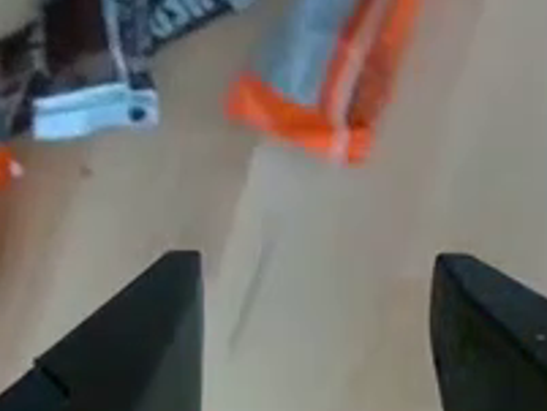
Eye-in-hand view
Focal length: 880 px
distance from camera to the spot at <491, 118>:
0.24 metres
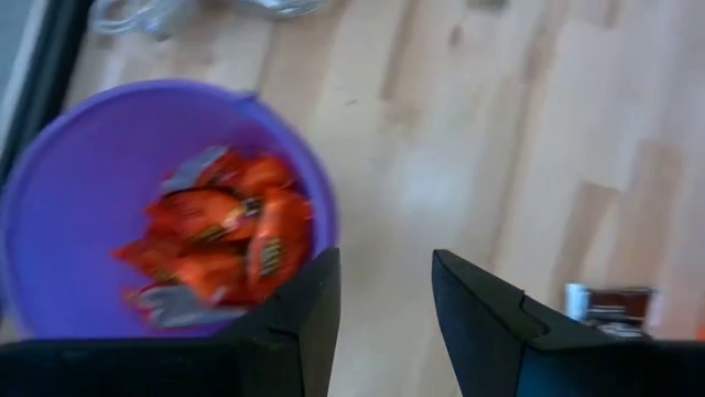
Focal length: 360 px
distance from camera to the spot at <562, 376>:
0.05 metres
